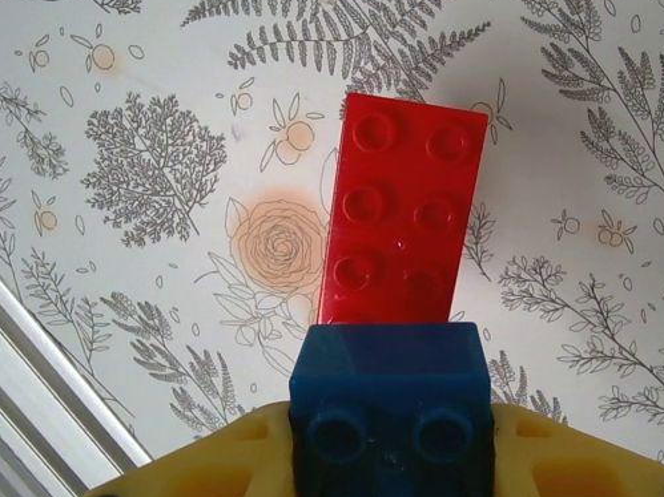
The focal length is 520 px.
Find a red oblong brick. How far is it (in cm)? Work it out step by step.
Pixel: (405, 226)
Endpoints: (331, 207), (467, 226)
Size in the image = √((467 − 331)² + (226 − 207)²) = 137 px
Real size ≈ 3.1 cm
Depth = focal length × real size ÷ size in the image = 520 × 3.1 ÷ 137 = 11.8 cm
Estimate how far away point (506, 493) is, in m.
0.063
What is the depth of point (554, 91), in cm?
18.0
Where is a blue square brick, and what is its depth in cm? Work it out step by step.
Pixel: (389, 429)
Endpoints: (293, 433), (491, 433)
Size in the image = 491 − 293 = 198 px
Real size ≈ 3.1 cm
Depth = focal length × real size ÷ size in the image = 520 × 3.1 ÷ 198 = 8.1 cm
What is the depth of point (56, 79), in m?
0.200
